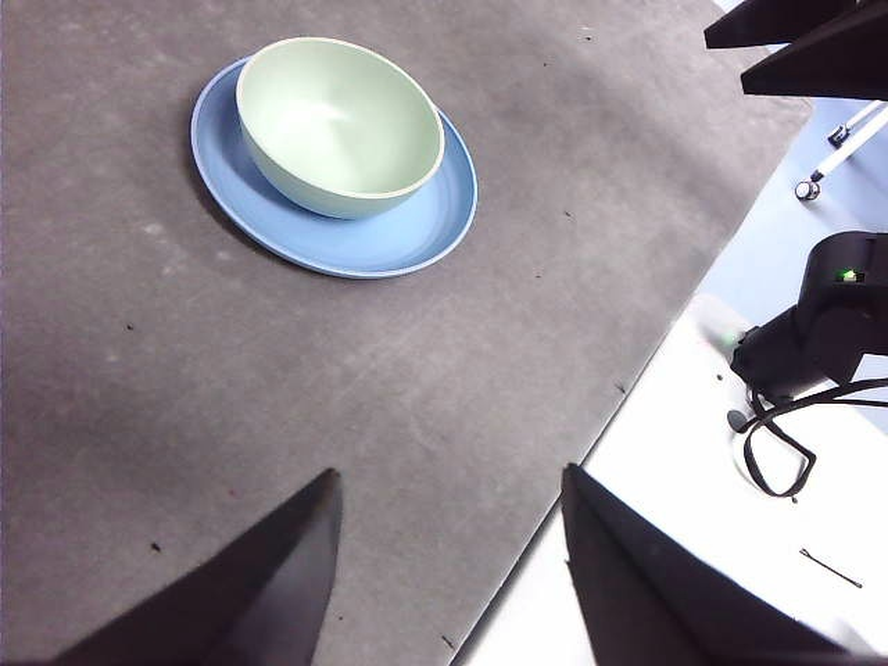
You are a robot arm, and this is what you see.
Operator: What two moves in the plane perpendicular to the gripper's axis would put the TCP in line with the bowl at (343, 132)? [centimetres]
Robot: left by 8.5 centimetres, up by 4.7 centimetres
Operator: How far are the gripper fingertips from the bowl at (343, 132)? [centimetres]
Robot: 40.7 centimetres
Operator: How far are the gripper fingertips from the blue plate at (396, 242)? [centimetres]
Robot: 34.5 centimetres
